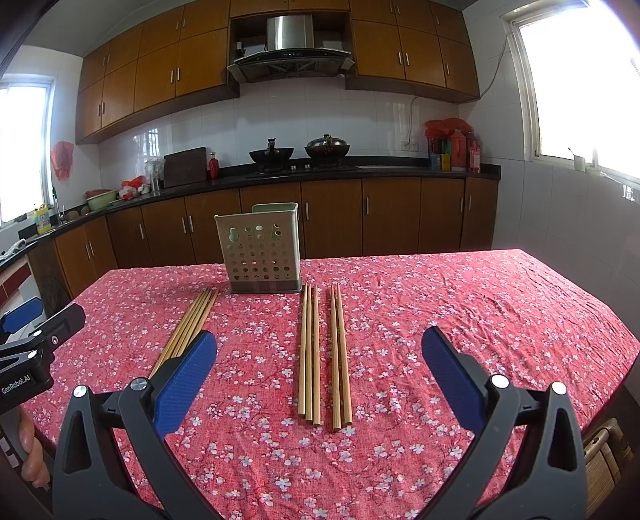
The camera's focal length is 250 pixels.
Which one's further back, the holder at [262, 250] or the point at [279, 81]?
point at [279, 81]
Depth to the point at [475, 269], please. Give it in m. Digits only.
0.47
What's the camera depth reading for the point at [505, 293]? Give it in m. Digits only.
0.36
